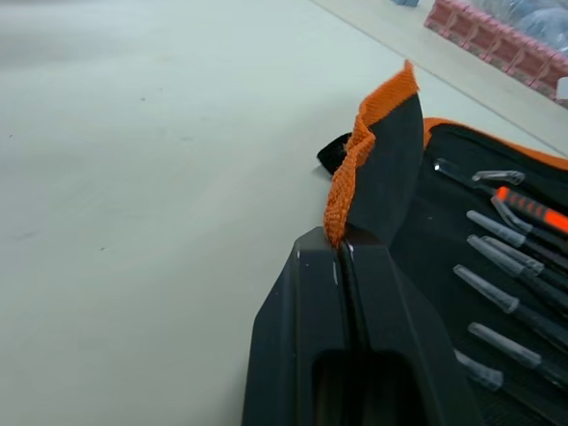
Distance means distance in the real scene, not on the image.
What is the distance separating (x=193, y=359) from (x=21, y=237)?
5.8cm

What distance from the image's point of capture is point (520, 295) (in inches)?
5.78

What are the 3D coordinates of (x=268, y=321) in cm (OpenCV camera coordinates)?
(-0.3, 1.8, 6.4)

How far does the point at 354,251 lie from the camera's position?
0.072 m

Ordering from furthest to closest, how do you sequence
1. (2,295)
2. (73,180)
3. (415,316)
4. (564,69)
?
(564,69) > (73,180) > (2,295) > (415,316)

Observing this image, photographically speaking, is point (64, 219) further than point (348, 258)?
Yes

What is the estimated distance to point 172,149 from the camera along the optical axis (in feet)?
0.468

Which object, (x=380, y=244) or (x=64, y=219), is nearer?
(x=380, y=244)

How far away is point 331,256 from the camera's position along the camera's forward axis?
72 mm

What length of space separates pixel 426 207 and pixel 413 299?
10.8cm

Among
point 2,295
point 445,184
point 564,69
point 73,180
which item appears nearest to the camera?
point 2,295

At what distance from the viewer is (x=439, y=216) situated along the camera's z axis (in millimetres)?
162

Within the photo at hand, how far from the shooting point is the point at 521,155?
20.7cm

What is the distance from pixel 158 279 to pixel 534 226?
0.555ft

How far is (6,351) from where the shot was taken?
0.277ft

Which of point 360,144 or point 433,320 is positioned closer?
point 433,320

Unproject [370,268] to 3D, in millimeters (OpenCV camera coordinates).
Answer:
(16, 10, 68)

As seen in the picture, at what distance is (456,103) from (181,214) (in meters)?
0.212

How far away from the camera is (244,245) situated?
0.120 metres

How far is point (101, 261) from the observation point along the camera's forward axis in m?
0.105

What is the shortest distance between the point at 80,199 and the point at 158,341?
53 millimetres

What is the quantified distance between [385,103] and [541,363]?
0.107m

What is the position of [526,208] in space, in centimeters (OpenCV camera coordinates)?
(11.8, -0.2, 18.0)
